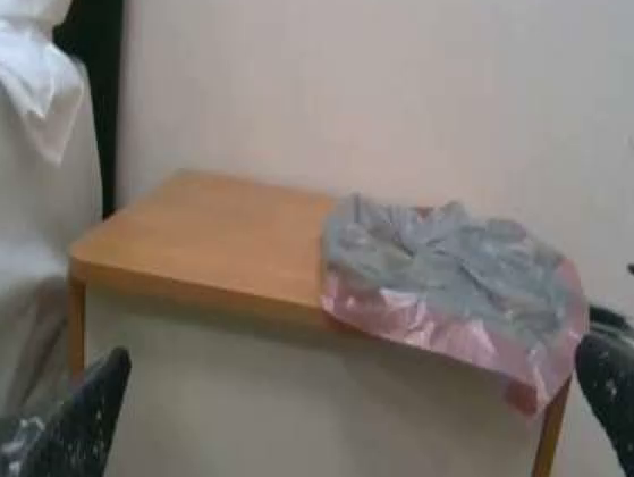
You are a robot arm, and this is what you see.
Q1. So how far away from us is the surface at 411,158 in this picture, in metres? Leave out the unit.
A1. 0.724

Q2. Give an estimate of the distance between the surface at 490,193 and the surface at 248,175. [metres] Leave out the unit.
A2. 0.315

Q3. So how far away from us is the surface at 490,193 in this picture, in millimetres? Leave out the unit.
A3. 728

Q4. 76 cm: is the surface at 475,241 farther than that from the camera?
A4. no

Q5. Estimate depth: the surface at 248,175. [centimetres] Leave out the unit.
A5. 73.3

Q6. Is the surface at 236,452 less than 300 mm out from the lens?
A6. no

